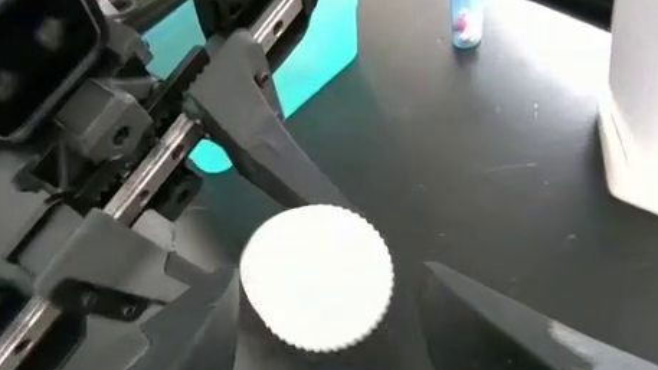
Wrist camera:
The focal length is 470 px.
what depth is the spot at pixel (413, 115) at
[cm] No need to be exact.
35 centimeters
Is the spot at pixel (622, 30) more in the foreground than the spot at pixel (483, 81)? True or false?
true
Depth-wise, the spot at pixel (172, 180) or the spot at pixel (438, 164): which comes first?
the spot at pixel (172, 180)
